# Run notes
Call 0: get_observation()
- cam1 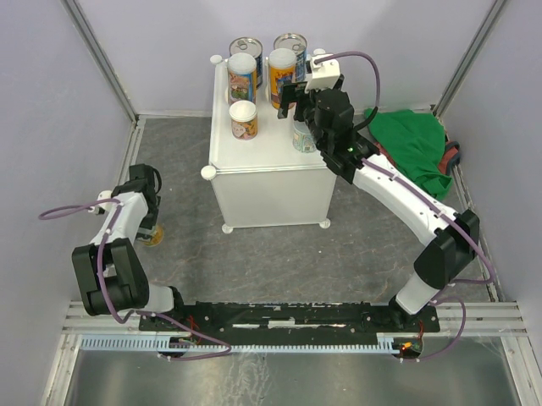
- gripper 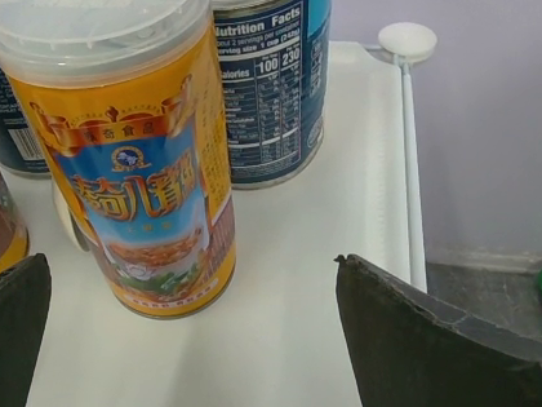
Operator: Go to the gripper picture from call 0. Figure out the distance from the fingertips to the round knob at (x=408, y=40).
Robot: About 0.252 m
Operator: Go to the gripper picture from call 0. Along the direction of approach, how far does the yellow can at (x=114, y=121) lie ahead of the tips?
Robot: About 0.027 m
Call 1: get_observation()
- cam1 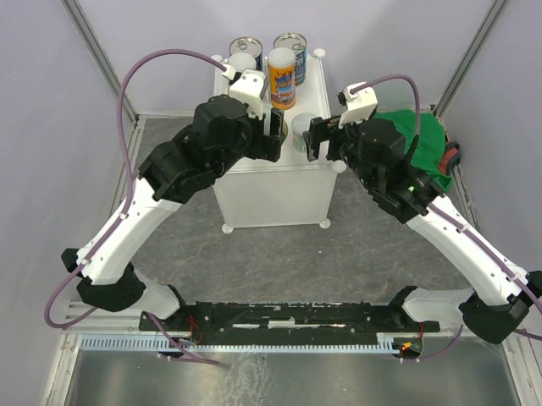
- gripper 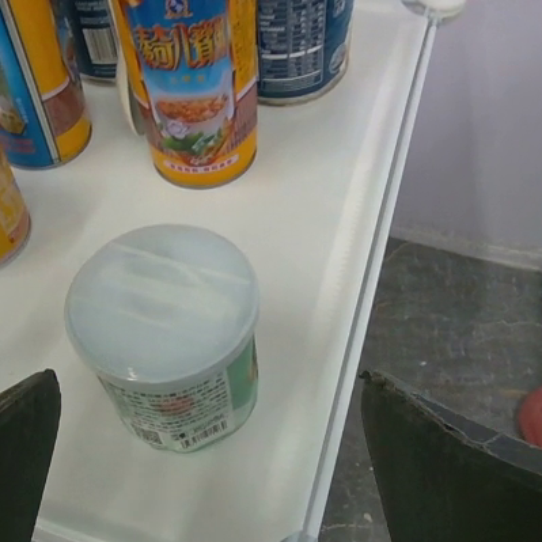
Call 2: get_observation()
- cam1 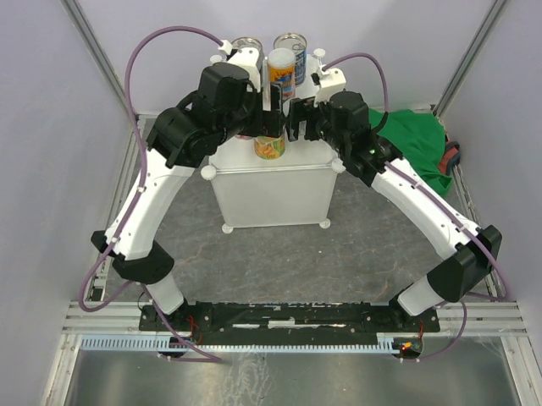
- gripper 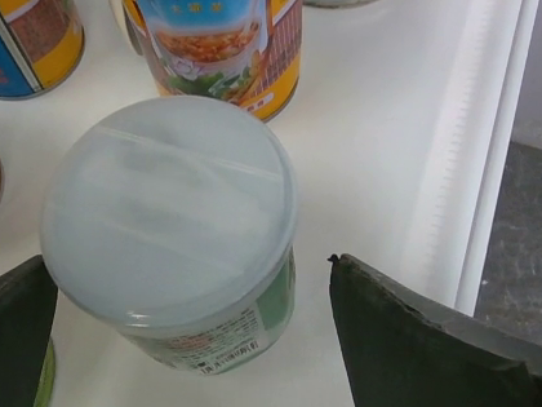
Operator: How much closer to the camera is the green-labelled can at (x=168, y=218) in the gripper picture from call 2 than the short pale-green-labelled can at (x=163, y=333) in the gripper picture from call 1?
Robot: 0.049 m
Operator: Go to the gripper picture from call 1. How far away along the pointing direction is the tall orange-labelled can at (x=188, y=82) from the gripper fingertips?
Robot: About 0.163 m
